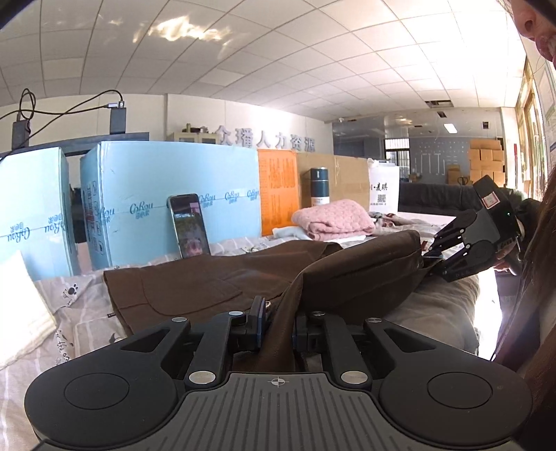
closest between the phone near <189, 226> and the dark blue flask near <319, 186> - The phone
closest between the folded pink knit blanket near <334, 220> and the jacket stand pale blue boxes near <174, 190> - The jacket stand pale blue boxes
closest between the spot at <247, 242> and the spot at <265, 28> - The spot at <247, 242>
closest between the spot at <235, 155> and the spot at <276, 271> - The spot at <276, 271>
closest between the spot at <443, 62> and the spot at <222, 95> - The spot at <443, 62>
